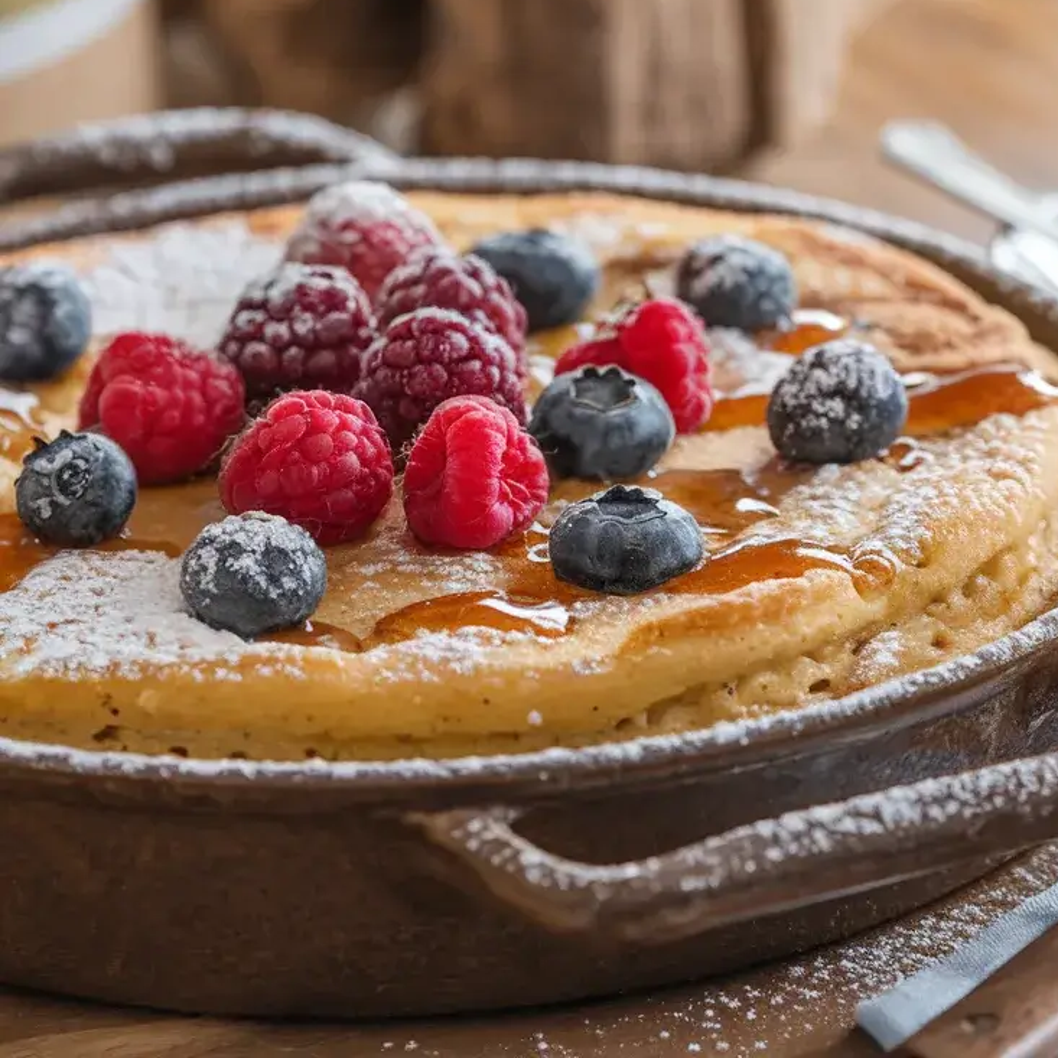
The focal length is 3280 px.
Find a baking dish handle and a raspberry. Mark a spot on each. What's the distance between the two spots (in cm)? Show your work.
Baking dish handle: pixel (863, 824), depth ≈ 40.8 cm
Raspberry: pixel (312, 466), depth ≈ 45.3 cm
Gap in the image plane ≈ 8.8 cm
Depth gap = 45.3 − 40.8 = 4.5 cm
Distance = √(gap in the image plane² + depth gap²) = √(8.8² + 4.5²) = 9.9 cm
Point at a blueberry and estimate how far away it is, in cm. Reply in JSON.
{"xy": [624, 541], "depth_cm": 44.6}
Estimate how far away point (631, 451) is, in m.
0.47
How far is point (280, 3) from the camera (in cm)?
74.7
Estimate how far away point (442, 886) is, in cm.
41.8
